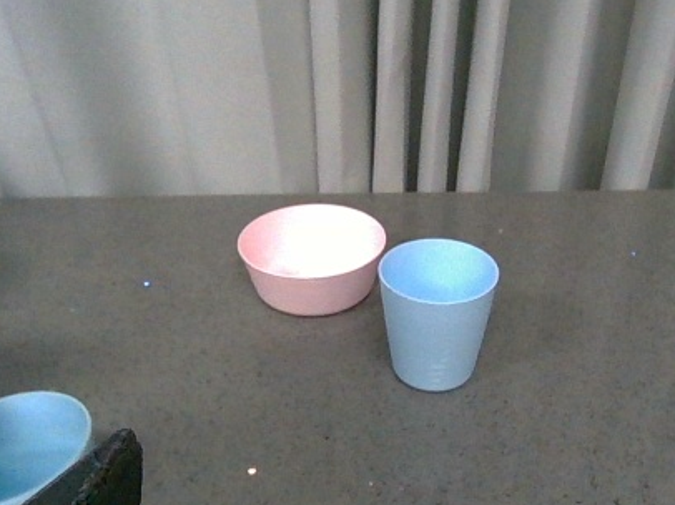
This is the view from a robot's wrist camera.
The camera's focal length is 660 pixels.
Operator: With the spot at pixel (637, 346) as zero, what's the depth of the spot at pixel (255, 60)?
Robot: About 6.7 inches
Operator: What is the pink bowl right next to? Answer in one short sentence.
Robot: The pink bowl is next to a light blue cup.
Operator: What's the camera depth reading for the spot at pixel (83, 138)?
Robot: About 27.9 inches
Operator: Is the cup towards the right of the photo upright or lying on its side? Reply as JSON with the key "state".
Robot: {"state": "upright"}
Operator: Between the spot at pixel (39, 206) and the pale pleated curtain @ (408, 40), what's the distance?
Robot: About 16.5 inches
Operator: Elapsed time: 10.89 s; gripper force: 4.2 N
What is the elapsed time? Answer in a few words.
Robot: 10.89 s
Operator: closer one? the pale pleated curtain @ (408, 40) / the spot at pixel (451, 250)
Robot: The spot at pixel (451, 250)
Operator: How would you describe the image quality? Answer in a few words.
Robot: Slightly soft and grainy
